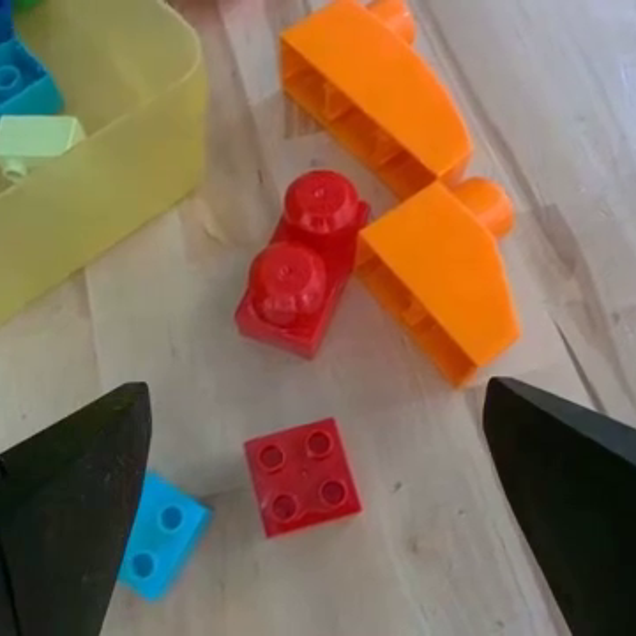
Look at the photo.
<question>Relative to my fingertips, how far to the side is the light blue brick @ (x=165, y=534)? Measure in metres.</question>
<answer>0.046 left</answer>
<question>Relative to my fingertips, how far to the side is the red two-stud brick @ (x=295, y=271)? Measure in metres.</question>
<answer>0.004 left</answer>
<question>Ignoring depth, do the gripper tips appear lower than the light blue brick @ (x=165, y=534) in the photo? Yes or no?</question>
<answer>no</answer>
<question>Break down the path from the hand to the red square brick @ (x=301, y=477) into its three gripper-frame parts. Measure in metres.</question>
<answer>0.003 left, 0.059 down and 0.060 forward</answer>
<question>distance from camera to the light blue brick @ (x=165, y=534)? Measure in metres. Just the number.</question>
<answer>0.182</answer>
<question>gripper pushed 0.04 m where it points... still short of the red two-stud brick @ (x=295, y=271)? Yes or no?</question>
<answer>yes</answer>
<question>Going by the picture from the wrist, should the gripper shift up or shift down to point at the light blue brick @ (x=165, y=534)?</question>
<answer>down</answer>
